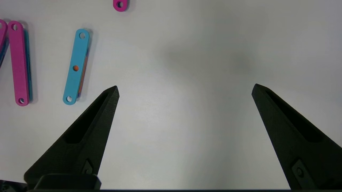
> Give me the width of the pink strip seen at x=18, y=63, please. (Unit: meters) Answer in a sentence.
The width across the pink strip seen at x=18, y=63 works out to 0.022 m.
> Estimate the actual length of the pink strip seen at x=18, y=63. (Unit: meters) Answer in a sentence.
At full length, the pink strip seen at x=18, y=63 measures close to 0.129 m.
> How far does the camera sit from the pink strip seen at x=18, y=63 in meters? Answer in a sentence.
From where the picture was taken, the pink strip seen at x=18, y=63 is about 0.266 m away.
